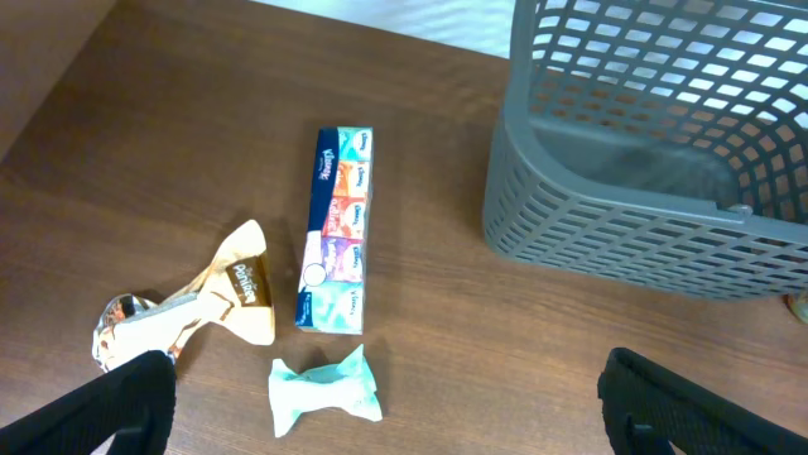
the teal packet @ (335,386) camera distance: 17.0 inches.
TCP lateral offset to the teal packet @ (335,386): 2.9 inches to the left.
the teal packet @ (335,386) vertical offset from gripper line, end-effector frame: 10.6 inches down.
